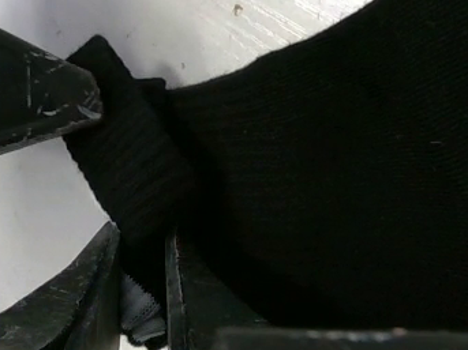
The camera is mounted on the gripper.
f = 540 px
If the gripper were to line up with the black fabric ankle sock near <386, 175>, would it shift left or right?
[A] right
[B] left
A
